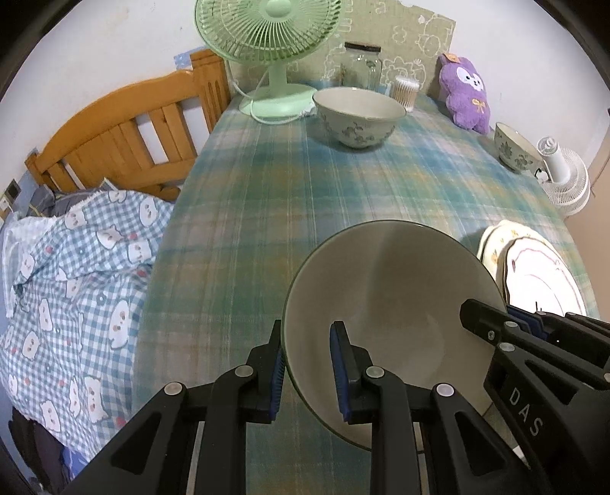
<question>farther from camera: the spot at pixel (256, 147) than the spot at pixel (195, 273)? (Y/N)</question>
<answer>Y</answer>
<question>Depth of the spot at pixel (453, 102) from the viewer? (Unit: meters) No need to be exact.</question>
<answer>Its depth is about 0.36 m.</answer>
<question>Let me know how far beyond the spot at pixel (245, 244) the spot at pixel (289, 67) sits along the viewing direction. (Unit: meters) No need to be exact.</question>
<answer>Just about 0.19 m.</answer>
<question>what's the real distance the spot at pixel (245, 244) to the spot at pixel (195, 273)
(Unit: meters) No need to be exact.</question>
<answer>It comes to 0.06 m.</answer>
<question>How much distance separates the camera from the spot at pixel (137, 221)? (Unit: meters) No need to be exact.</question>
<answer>The spot at pixel (137, 221) sits about 0.55 m away.</answer>
